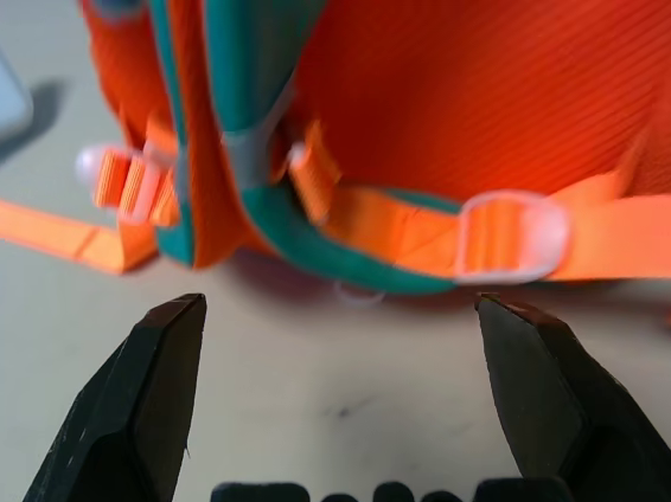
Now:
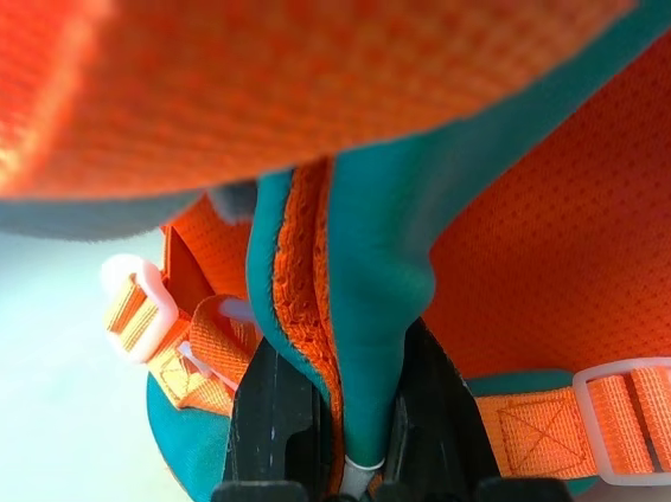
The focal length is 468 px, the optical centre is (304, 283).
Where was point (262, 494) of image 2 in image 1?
on the gripper
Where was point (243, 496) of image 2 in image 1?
on the gripper
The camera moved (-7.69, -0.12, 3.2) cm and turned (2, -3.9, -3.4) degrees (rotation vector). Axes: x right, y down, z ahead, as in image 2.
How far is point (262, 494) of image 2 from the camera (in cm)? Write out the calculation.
Match in image 1: it moves with the camera, so can't triangulate
Depth by eye ≈ 6.2 cm
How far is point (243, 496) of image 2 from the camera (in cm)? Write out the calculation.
Match in image 1: it moves with the camera, so can't triangulate
Depth by eye ≈ 6.2 cm
